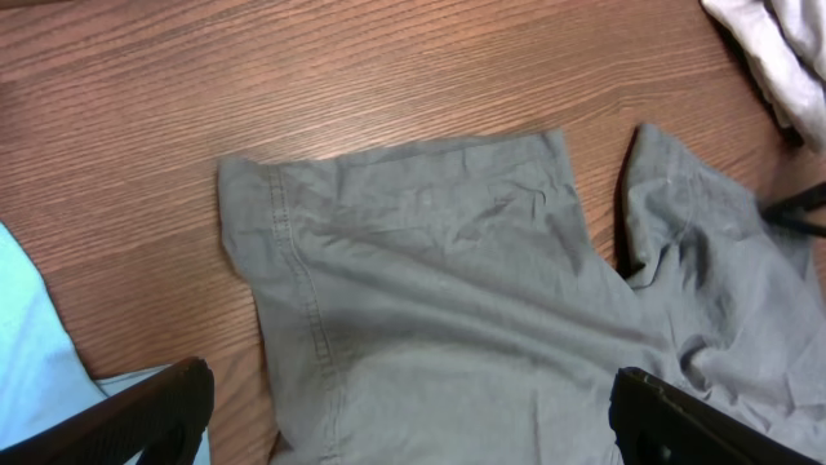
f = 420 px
- quick one: wrist camera frame, up or down for the fingers to point at the light-blue garment at (49, 392)
Answer in JSON.
- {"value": "down"}
- I want to know the distance between the gripper fingertips and the grey cloth at (454, 322). Use inches. Answer in JSON.
- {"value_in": 9.5}
- What is the projected distance from the fingertips to the light-blue garment at (49, 392) along the approach direction in inches? Answer in JSON.
- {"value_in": 4.3}
- Give me the side offset to the light-blue garment at (49, 392), measured from the fingertips. Use inches. Answer in JSON. Use signs: + is right.
- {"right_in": -8.5}
